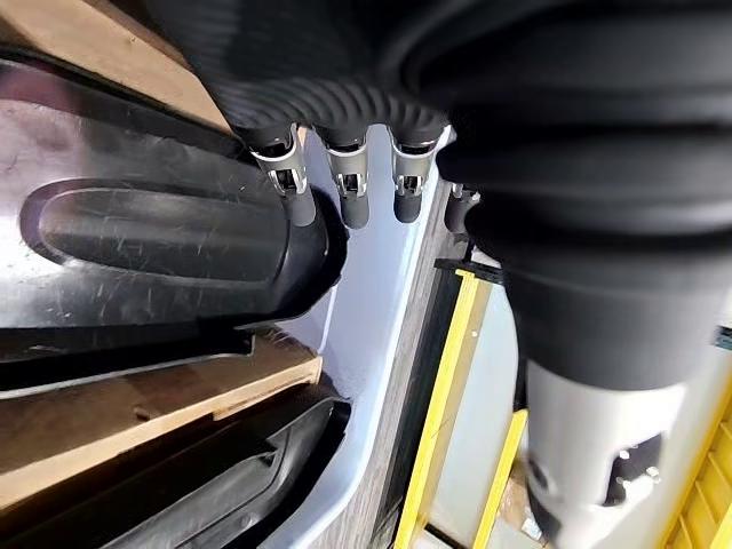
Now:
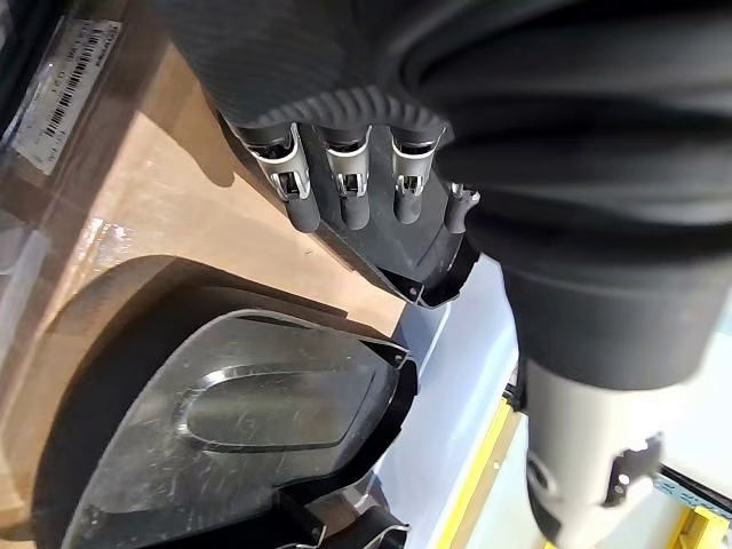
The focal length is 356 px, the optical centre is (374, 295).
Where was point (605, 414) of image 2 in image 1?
on the gripper
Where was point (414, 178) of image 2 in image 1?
on the gripper
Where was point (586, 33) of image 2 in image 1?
on the gripper
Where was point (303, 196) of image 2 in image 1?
moved
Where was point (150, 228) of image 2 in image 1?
out of view
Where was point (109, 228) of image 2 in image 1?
out of view
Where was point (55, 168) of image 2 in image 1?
out of view
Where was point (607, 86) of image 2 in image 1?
on the gripper
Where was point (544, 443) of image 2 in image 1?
on the gripper
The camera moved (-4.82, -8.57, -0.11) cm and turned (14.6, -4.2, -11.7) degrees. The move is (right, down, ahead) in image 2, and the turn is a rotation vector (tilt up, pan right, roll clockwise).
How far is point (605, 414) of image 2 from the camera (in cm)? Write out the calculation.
Match in image 1: it moves with the camera, so can't triangulate
Depth: about 6.0 cm
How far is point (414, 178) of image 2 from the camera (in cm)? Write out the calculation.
Match in image 1: it moves with the camera, so can't triangulate
Depth: about 16.5 cm
